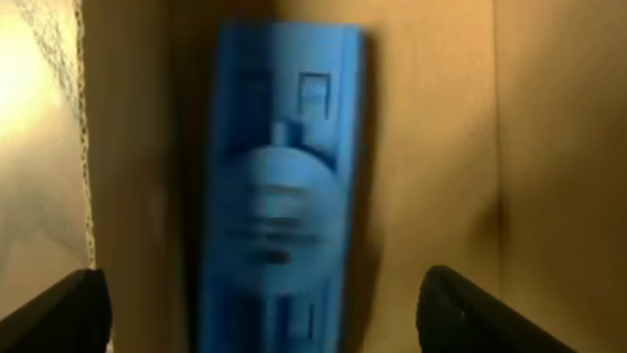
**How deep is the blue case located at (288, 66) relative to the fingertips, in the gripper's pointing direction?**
9.7 cm.

